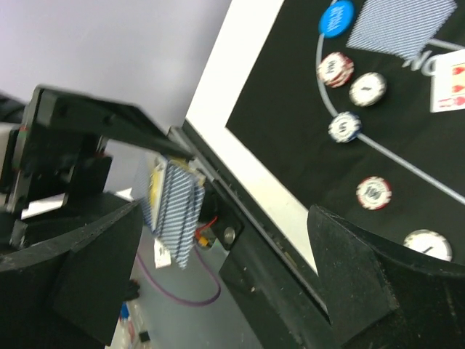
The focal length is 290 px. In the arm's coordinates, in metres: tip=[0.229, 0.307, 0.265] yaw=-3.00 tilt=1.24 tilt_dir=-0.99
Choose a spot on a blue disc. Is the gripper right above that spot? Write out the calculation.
Blue disc: at (336, 18)
Where the gripper would land: (413, 215)
Gap right in the picture ~ -0.071 m
Gap up in the picture ~ 0.279 m
Picture right, in the arm's axes = (cos(yaw), sin(yaw)) = (cos(-3.00), sin(-3.00)) = (-0.990, -0.141)
Picture up, in the arm's axes = (-sin(yaw), cos(yaw)) = (0.141, -0.990)
Move = gap right * picture right + gap up * picture up = -0.071 * (-0.990, -0.141) + 0.279 * (0.141, -0.990) = (0.110, -0.266) m
Goal = tip + move = (0.229, 0.307) + (0.110, -0.266) = (0.339, 0.041) m
Distance to move = sqrt(0.110**2 + (-0.266)**2) = 0.288 m
Lined up (within 0.02 m)? 0.288 >= 0.02, so no
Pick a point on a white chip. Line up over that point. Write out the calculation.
White chip: at (373, 190)
Where the gripper would land: (413, 215)
Gap right in the picture ~ -0.040 m
Gap up in the picture ~ 0.029 m
Picture right, in the arm's axes = (cos(yaw), sin(yaw)) = (cos(-3.00), sin(-3.00)) = (-0.990, -0.141)
Picture up, in the arm's axes = (-sin(yaw), cos(yaw)) = (0.141, -0.990)
Move = gap right * picture right + gap up * picture up = -0.040 * (-0.990, -0.141) + 0.029 * (0.141, -0.990) = (0.044, -0.023) m
Goal = tip + move = (0.229, 0.307) + (0.044, -0.023) = (0.273, 0.284) m
Distance to move = sqrt(0.044**2 + (-0.023)**2) = 0.050 m
Lined up before moving (within 0.02 m)? 0.050 >= 0.02, so no
